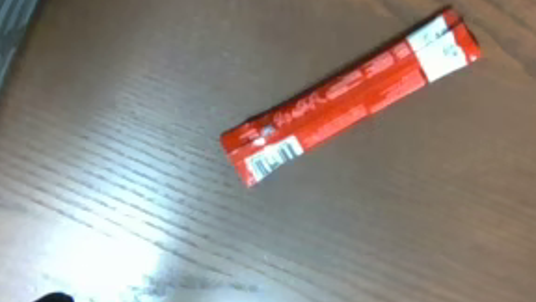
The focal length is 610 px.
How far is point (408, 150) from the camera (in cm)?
37.1
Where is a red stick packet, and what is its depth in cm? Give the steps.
Pixel: (438, 49)
Edge pixels: (231, 163), (467, 32)
Apparent size = sqrt((467 - 231)^2 + (163 - 32)^2) = 270 px
Actual size ≈ 15.8 cm
Depth = focal length * actual size / apparent size = 610 * 15.8 / 270 = 35.7 cm
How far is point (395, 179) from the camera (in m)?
0.373
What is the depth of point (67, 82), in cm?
34.2
